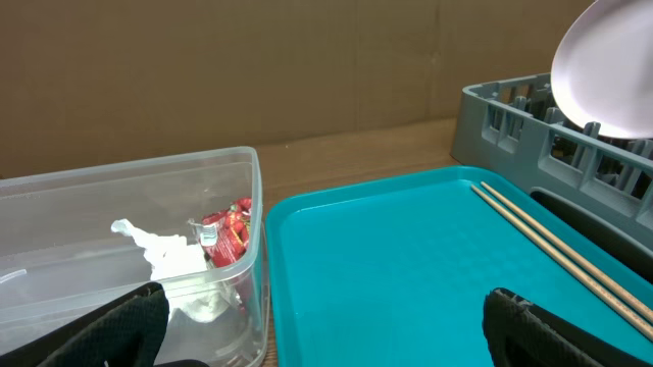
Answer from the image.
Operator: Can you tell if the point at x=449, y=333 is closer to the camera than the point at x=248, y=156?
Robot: Yes.
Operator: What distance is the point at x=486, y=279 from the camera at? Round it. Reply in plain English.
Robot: Maybe 30 cm.
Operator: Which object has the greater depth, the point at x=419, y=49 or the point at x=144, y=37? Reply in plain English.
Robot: the point at x=419, y=49
